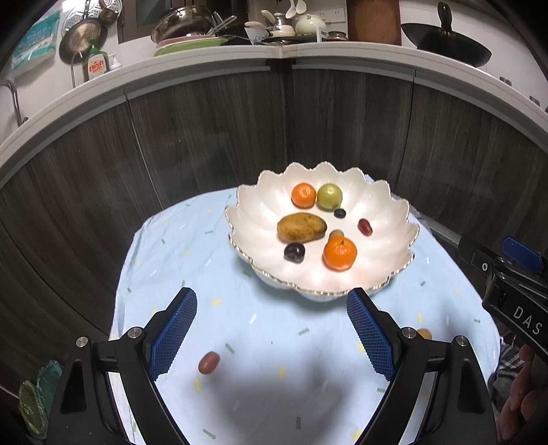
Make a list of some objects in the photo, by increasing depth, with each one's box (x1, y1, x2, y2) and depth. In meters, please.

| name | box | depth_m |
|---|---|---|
| brown potato | [198, 351, 221, 374] | 0.197 |
| orange tangerine | [323, 236, 357, 271] | 0.269 |
| dark purple plum | [284, 243, 306, 263] | 0.290 |
| brown potato | [277, 212, 327, 243] | 0.308 |
| red grape | [358, 218, 373, 237] | 0.327 |
| white scalloped bowl | [225, 162, 419, 302] | 0.333 |
| green round fruit | [317, 183, 342, 211] | 0.358 |
| orange tangerine | [291, 182, 316, 208] | 0.370 |

